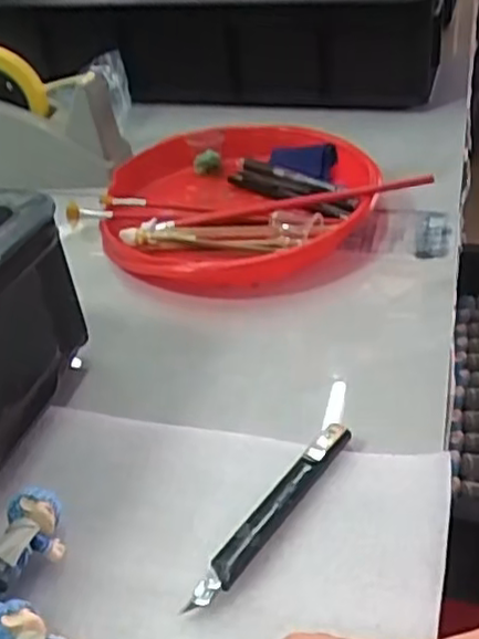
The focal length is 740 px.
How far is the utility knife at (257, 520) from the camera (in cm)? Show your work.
Edges: (339, 423), (185, 613)
Real size parallel to the image plane ≈ 13.1 cm
Size in pixels = √((339 − 185)² + (613 − 423)²) = 245 px
Distance = focal length × real size / size in pixels = 740 × 13.1 / 245 = 39.6 cm
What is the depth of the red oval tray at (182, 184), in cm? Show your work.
Edges: (111, 195), (378, 195)
Real size parallel to the image plane ≈ 24.0 cm
Size in pixels = 378 − 111 = 267 px
Distance = focal length × real size / size in pixels = 740 × 24.0 / 267 = 66.5 cm
